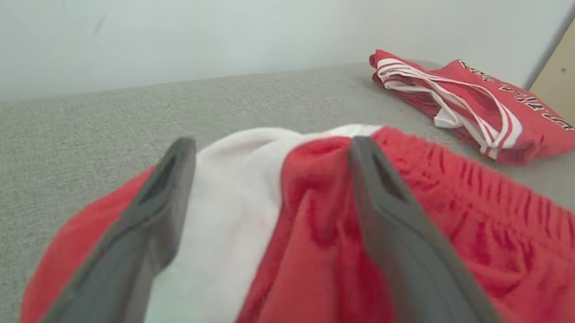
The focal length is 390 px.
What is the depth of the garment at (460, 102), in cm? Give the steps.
Physical size ≈ 21.8 cm
Edge pixels: (369, 61), (567, 151)
Size in pixels = √((567 - 369)² + (151 - 61)²) = 217 px
Distance from the camera = focal length · physical size / size in pixels = 390 · 21.8 / 217 = 39.2 cm
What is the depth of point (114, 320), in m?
0.06
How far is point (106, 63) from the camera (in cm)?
48.9
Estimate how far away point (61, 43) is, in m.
0.45
